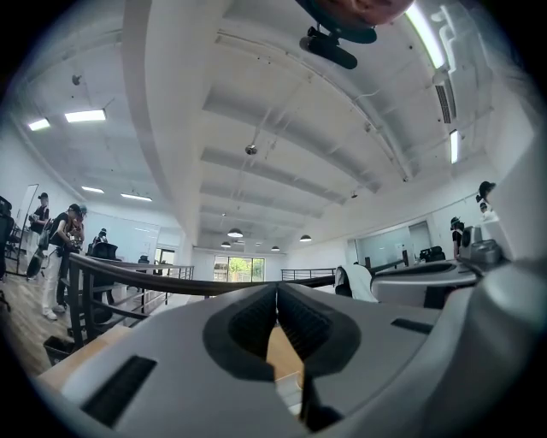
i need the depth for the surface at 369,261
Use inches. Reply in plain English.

In this image, the depth of the surface at 369,261 is roughly 161 inches.

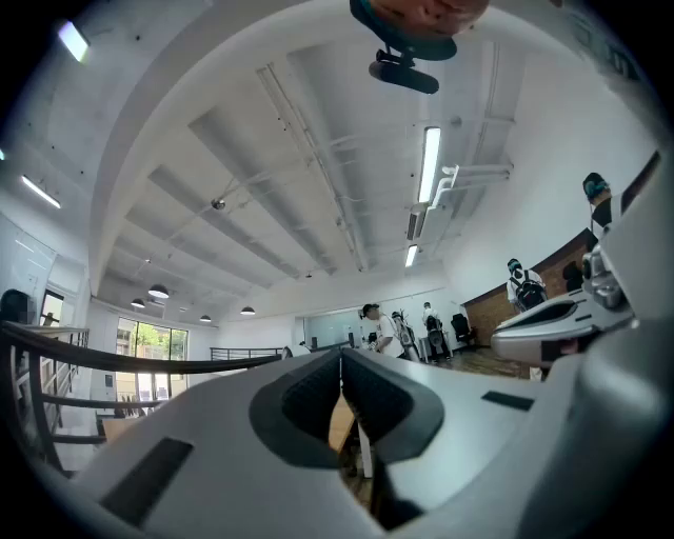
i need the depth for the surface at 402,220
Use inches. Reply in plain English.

In this image, the depth of the surface at 402,220 is roughly 137 inches.

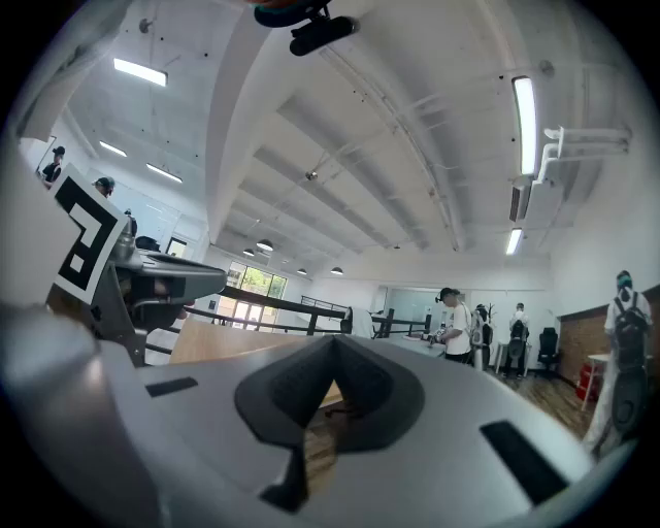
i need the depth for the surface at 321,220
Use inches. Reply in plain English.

In this image, the depth of the surface at 321,220 is roughly 216 inches.

